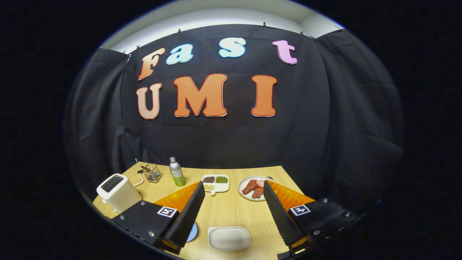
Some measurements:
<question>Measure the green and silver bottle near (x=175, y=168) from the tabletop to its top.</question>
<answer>Its top is 7.3 in up.</answer>
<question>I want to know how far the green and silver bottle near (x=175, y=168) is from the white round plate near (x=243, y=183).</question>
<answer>Approximately 14.4 in.</answer>
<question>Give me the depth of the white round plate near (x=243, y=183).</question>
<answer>It's roughly 23.1 in from the lens.</answer>
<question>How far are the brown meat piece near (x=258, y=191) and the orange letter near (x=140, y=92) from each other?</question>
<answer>About 46.6 in.</answer>
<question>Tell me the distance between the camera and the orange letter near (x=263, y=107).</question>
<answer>That's 28.2 in.</answer>
